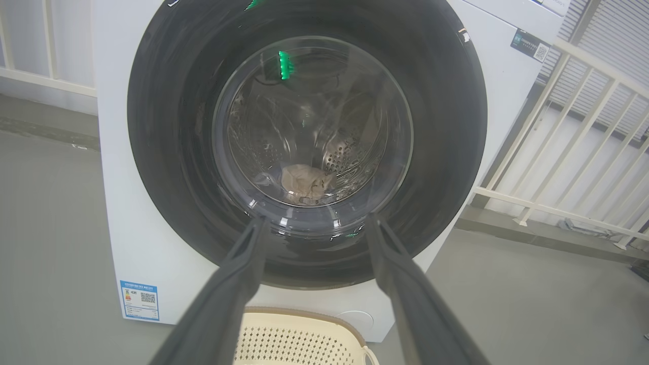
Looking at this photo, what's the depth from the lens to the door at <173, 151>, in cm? Somewhere near 32.0 cm.
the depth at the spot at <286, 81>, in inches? It's about 13.4 in away.
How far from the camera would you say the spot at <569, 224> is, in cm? Its depth is about 127.5 cm.
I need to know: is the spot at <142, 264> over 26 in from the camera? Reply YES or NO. NO
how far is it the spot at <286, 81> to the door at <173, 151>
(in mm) About 176 mm, straight-line.
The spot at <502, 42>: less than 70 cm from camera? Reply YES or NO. YES
